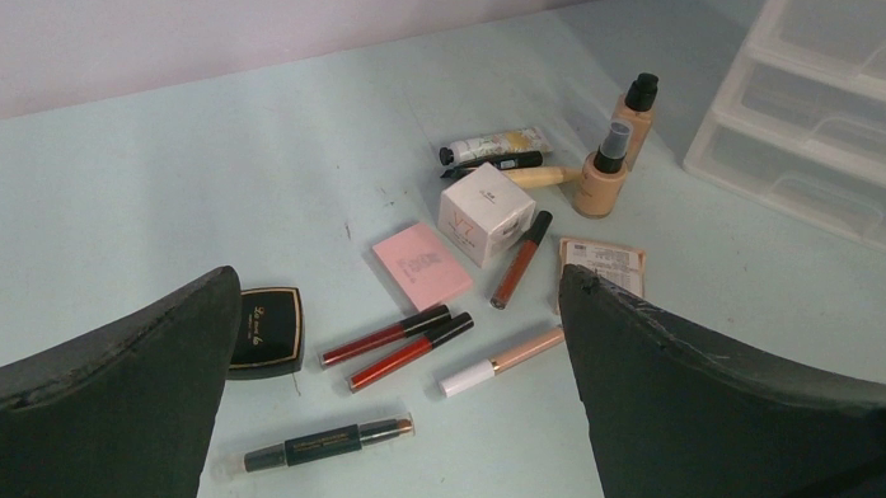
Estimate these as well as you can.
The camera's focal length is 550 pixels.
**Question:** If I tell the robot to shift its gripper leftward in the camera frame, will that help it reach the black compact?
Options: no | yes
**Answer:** yes

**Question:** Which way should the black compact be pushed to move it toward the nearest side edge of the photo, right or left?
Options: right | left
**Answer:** left

